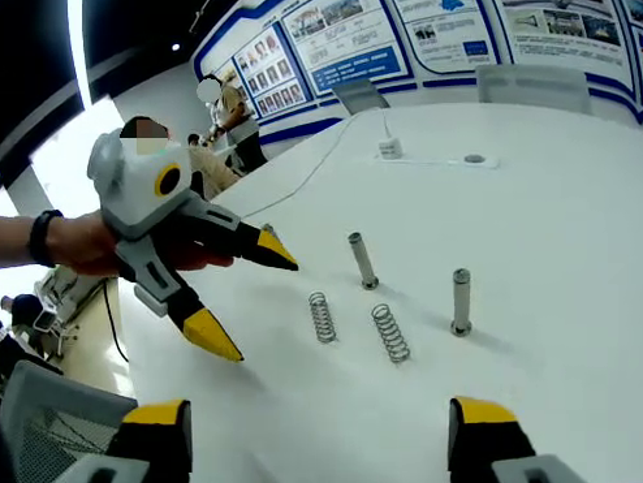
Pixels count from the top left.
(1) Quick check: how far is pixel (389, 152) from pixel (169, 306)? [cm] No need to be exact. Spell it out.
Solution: Forty-seven centimetres
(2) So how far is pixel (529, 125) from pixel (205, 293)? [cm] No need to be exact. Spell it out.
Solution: Seventy-eight centimetres
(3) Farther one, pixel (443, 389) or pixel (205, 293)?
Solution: Pixel (205, 293)
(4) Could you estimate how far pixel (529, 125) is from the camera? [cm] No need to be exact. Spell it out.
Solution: Forty-nine centimetres
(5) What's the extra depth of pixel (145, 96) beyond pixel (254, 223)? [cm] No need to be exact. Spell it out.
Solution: Two hundred ninety centimetres
